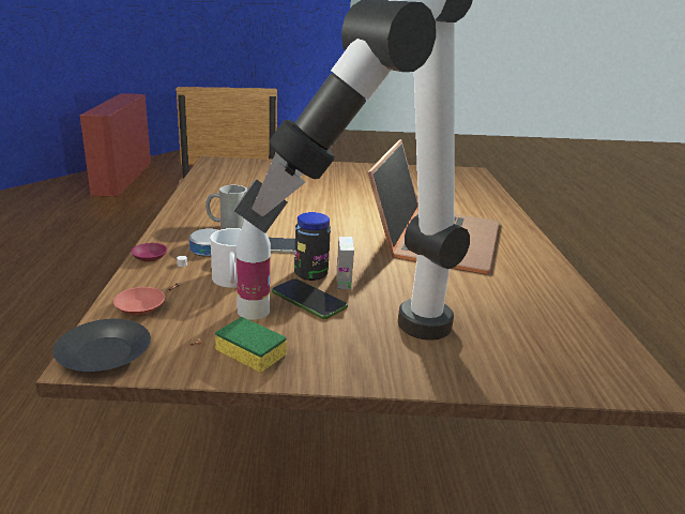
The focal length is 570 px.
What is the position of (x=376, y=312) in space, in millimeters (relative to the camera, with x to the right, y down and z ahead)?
(63, 104, 1085)

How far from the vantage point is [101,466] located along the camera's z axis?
5.170 ft

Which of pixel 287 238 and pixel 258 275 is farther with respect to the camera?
pixel 287 238

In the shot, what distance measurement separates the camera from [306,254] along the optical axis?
3.780 feet

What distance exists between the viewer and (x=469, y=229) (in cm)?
145.8

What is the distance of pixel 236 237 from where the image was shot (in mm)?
1178

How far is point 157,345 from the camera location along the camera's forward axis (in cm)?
93.7

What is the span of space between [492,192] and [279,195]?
1.23 m

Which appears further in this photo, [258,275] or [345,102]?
[258,275]

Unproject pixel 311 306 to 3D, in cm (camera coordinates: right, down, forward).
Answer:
(-5.7, 9.3, 107.0)

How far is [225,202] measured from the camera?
1332mm

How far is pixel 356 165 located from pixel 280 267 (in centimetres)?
83.0

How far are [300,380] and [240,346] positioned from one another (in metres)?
0.11

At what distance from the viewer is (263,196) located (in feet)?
2.24

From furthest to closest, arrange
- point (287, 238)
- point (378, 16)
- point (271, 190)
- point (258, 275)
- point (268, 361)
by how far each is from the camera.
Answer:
point (287, 238)
point (258, 275)
point (268, 361)
point (271, 190)
point (378, 16)

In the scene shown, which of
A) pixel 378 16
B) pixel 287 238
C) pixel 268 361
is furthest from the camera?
pixel 287 238

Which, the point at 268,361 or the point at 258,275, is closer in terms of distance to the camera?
the point at 268,361

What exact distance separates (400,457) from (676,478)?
79.0 cm

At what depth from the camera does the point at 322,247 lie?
3.783ft

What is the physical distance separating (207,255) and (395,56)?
2.443 feet

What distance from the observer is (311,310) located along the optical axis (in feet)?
3.48

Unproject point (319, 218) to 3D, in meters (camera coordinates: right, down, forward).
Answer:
(-0.047, -0.076, 1.151)
